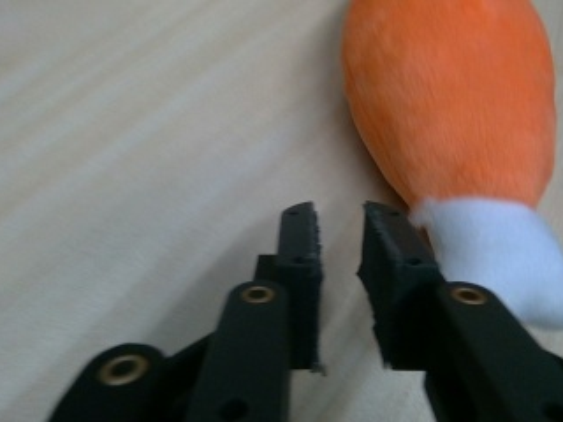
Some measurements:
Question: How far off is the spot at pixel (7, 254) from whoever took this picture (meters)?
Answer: It's roughly 0.121 meters from the lens.

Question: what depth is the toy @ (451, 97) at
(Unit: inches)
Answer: 4.6 inches.

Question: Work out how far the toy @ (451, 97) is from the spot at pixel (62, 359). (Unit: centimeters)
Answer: Roughly 13.8 centimeters in a straight line.

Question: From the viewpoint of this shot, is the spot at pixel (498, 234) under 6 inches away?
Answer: Yes.

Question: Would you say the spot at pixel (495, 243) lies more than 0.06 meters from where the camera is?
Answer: Yes.

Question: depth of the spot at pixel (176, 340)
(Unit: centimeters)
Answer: Roughly 11.6 centimeters.

